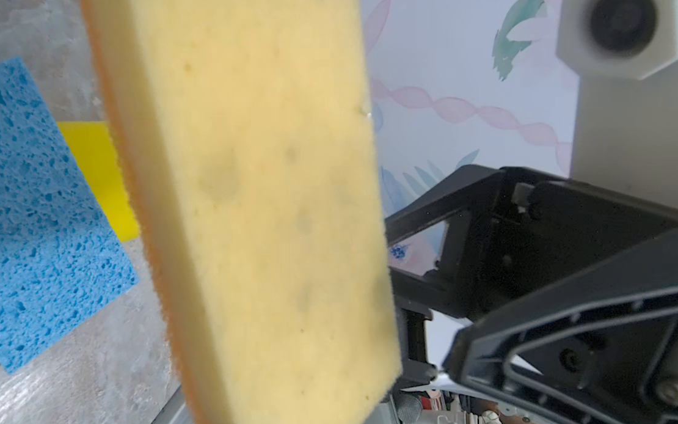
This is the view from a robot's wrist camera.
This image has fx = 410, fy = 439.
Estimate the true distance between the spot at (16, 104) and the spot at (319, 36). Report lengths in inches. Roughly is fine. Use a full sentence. The segment joining the spot at (16, 104) and the spot at (319, 36) has a length of 6 inches.
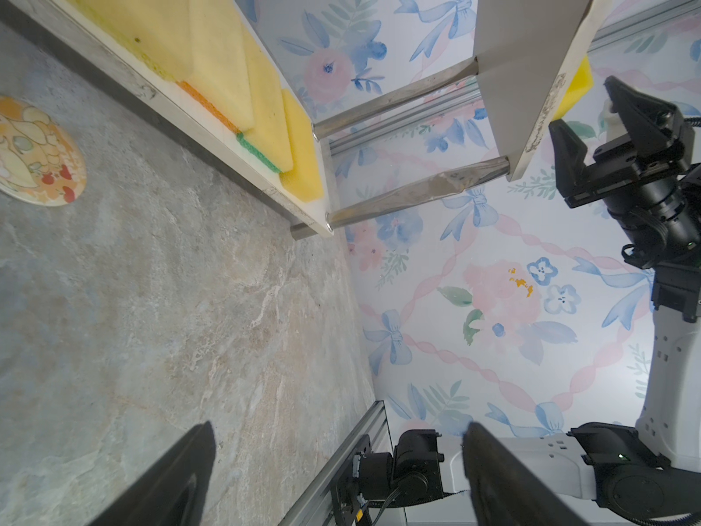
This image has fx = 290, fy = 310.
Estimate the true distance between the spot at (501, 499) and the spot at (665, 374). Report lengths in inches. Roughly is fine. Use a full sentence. The segment joining the spot at (501, 499) and the spot at (665, 374) has a length of 18 inches.
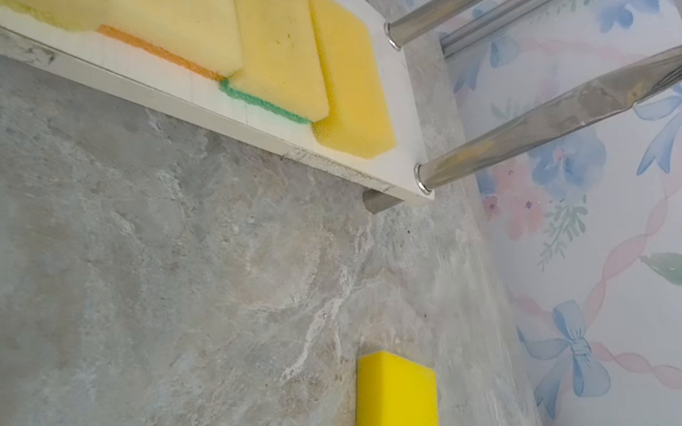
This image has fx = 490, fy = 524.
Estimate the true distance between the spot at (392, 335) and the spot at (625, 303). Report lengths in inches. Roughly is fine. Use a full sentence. The segment joining the spot at (392, 335) and the spot at (625, 303) has a length of 18 inches.
